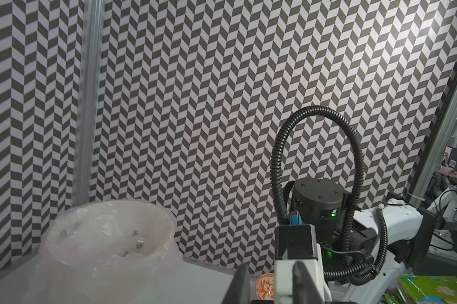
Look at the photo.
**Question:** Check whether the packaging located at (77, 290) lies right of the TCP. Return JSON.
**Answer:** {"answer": false}

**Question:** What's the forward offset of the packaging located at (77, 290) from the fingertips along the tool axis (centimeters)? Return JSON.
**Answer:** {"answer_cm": 13}

